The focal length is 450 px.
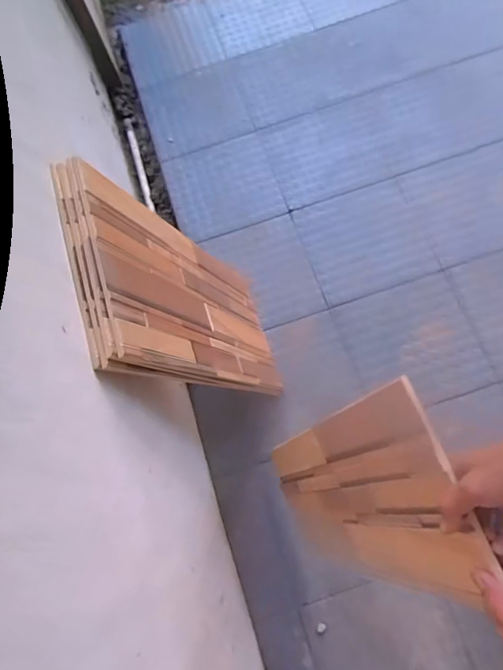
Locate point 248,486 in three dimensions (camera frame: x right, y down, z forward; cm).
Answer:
(-0.6, 35.1, 103.4)

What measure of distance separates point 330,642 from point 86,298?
2.834ft

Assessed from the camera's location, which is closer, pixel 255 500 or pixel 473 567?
pixel 473 567

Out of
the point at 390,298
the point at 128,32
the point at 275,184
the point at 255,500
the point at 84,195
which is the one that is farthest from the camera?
the point at 128,32

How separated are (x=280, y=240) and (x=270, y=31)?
0.793 meters

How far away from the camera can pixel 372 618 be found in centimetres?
93.5

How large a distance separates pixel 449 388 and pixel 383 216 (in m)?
0.489

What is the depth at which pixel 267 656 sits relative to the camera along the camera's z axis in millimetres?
943

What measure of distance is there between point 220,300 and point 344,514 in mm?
465

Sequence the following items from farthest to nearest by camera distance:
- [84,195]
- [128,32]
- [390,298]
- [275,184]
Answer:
[128,32], [275,184], [390,298], [84,195]

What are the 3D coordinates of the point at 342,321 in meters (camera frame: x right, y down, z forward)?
(0.230, -0.035, 1.130)

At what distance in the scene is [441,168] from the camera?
4.046ft

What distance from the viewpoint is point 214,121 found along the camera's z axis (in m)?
1.366

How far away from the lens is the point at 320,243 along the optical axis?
1195mm

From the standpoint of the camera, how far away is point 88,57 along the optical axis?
3.957ft

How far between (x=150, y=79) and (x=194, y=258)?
0.917 m

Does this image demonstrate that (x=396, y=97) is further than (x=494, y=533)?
Yes

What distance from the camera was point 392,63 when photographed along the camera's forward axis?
1.382m

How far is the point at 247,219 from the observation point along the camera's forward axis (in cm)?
124.2

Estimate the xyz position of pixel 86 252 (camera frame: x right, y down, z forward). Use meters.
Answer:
(-0.208, -0.104, 0.563)

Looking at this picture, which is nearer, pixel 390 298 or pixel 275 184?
pixel 390 298

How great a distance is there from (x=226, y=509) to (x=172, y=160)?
0.991 m

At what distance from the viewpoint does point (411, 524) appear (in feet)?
1.646
